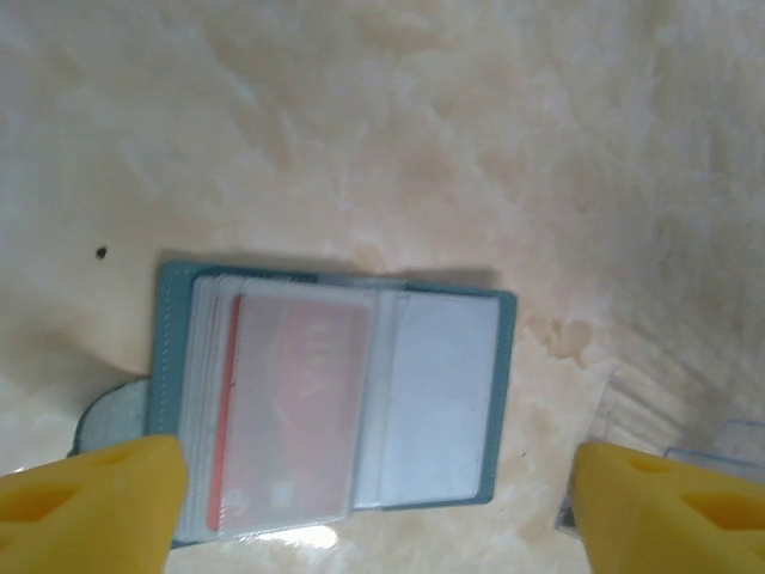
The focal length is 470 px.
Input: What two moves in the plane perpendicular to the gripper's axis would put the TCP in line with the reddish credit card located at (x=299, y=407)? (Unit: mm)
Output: 30 left; 47 down
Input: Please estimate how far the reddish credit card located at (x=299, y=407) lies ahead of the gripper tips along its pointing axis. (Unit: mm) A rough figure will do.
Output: 73
